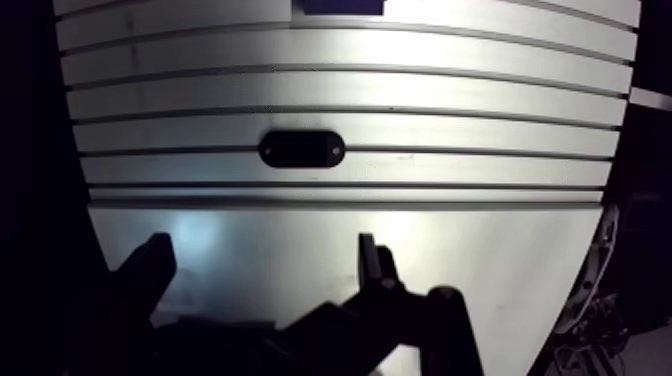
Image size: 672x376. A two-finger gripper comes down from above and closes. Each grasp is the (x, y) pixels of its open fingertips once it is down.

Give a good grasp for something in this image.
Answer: [[317, 114], [321, 181]]

